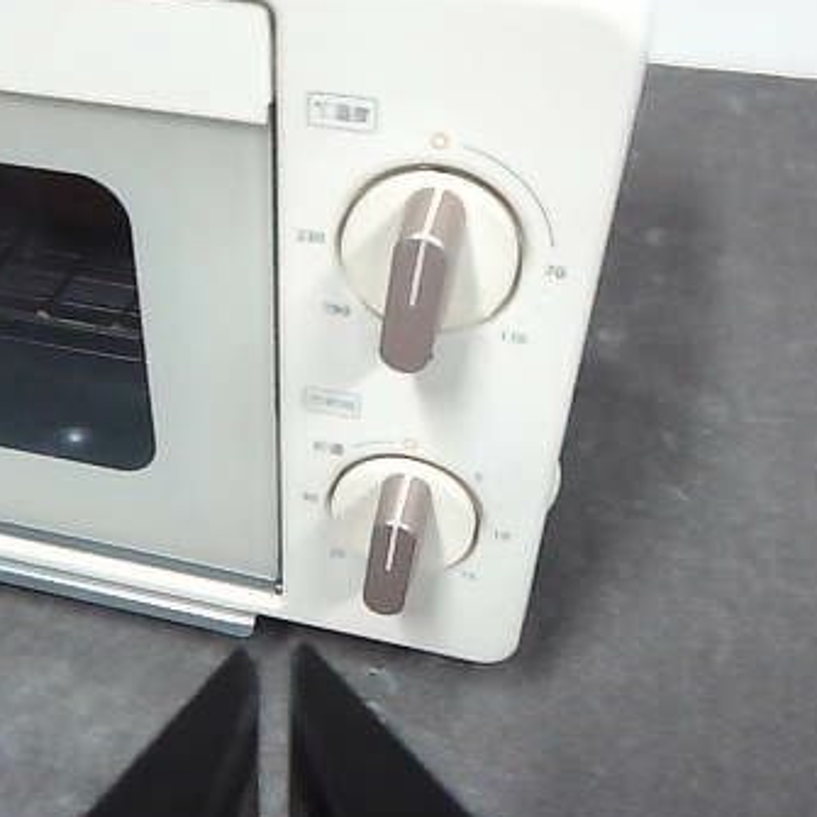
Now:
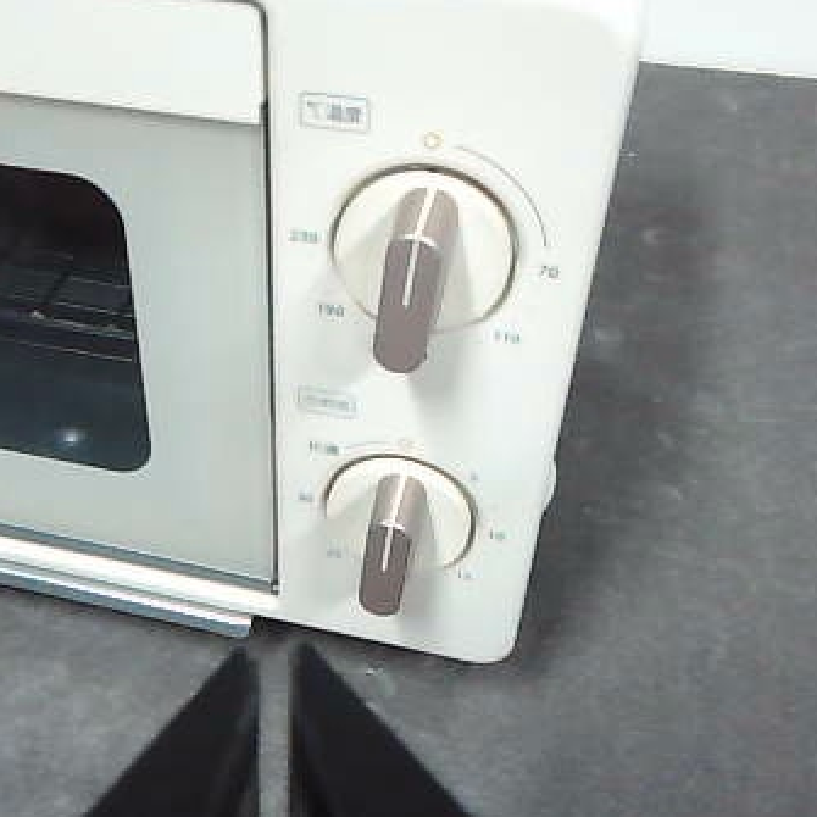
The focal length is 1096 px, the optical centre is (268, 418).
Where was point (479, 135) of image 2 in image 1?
[486, 135]
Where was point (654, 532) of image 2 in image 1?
[657, 533]
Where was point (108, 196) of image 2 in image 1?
[115, 195]
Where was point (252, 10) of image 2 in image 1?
[260, 11]
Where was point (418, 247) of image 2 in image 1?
[425, 247]
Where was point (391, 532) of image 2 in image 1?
[395, 532]
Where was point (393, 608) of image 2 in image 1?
[397, 607]
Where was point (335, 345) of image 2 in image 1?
[341, 345]
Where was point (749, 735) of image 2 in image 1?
[753, 735]
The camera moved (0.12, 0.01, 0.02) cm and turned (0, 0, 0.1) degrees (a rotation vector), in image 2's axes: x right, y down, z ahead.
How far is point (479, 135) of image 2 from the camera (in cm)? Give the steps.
Match in image 1: (486, 135)
Lens distortion: small
Corrected for the turn = (486, 135) rotated by (0, 0, -0.1) degrees = (486, 135)
Parallax in x = 486 - 479 = 7 px, too small to triangulate
Depth ≈ 19.7 cm
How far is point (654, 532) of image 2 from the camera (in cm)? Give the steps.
Match in image 1: (657, 533)
Lens distortion: small
Corrected for the turn = (657, 533) rotated by (0, 0, -0.1) degrees = (657, 532)
Parallax in x = 657 - 654 = 3 px, too small to triangulate
Depth ≈ 36.7 cm
